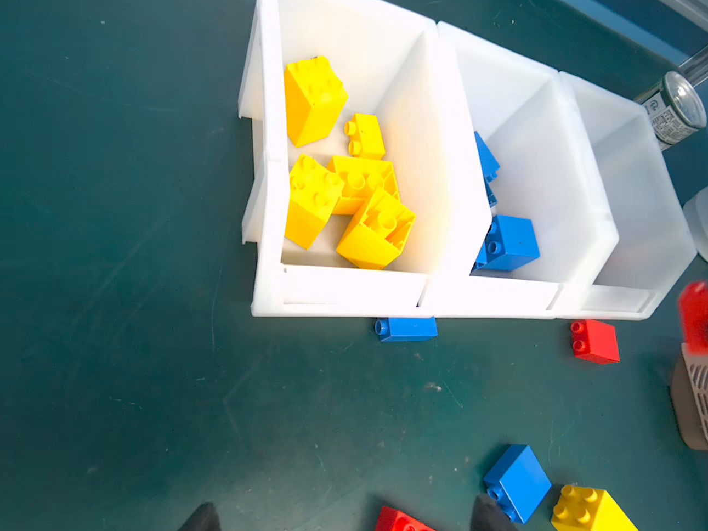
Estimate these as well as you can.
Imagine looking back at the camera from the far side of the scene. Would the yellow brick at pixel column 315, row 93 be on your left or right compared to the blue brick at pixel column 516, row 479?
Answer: right
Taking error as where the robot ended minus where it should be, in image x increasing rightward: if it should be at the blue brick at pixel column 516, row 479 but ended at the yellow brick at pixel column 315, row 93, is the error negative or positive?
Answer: negative
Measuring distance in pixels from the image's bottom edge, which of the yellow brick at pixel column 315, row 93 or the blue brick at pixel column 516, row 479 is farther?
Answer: the yellow brick
